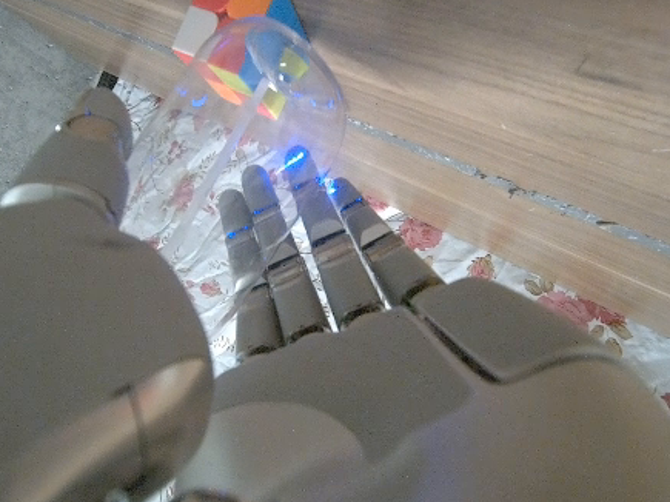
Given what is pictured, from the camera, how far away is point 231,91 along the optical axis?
0.121m

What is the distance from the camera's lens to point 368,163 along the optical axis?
397 millimetres

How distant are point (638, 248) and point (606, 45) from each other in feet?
0.640

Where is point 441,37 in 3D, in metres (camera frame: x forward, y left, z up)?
(0.162, -0.047, 0.088)

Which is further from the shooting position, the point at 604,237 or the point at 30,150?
the point at 30,150

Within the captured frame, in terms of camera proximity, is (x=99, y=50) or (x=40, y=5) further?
(x=99, y=50)

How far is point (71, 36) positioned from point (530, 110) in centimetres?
70.4

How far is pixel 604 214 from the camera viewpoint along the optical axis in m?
0.246

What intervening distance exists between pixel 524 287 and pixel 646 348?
0.145 m

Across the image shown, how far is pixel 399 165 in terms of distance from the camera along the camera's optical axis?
0.351 m

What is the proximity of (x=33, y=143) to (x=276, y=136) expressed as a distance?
908 mm

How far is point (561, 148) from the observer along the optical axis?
199 millimetres

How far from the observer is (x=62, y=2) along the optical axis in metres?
0.391

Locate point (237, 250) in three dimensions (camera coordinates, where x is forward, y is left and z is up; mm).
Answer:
(122, 36, 0)

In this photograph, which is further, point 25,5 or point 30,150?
point 30,150

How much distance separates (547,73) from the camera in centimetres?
15.4

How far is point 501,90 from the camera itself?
176mm

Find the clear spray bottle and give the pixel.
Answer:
(253, 97)
